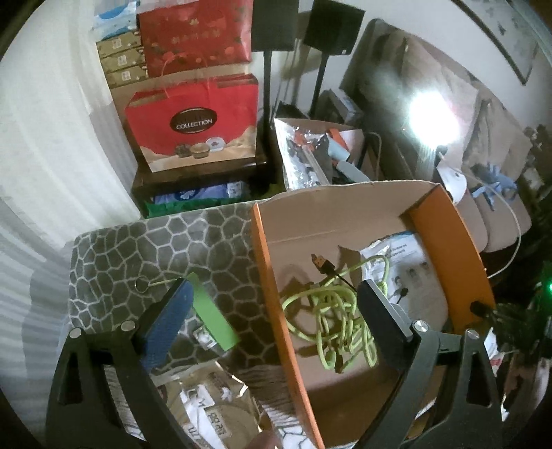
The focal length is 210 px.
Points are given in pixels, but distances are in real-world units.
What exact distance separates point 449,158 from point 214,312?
1006 millimetres

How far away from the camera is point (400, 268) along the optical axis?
266mm

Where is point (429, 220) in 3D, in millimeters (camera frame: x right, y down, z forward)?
(262, -4, 290)

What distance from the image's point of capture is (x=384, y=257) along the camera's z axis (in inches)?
10.34

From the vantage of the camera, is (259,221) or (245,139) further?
(245,139)

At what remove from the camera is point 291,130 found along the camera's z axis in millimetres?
626

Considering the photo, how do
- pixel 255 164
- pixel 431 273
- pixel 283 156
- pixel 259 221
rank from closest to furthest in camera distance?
pixel 259 221 → pixel 431 273 → pixel 283 156 → pixel 255 164

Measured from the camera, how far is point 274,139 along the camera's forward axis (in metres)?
0.596

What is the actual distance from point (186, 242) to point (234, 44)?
469 mm

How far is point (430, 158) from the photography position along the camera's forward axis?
1.441 ft

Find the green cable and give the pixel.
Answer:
[328,311]

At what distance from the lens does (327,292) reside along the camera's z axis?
0.765 feet

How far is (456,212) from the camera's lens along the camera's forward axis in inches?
9.29

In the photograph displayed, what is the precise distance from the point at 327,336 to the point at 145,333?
21.7 cm

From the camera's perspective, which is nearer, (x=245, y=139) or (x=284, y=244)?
(x=284, y=244)

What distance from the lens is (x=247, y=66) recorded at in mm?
440

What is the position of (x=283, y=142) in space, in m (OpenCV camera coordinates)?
(0.028, -0.231, 0.585)

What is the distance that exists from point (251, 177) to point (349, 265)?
1.491 feet
